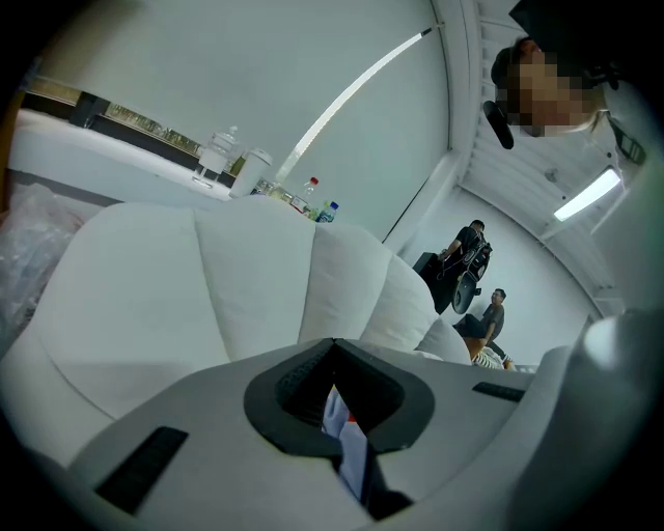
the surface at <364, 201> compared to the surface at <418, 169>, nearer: the surface at <364, 201>
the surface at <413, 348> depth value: 0.4 metres
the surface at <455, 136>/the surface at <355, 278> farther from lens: the surface at <455, 136>
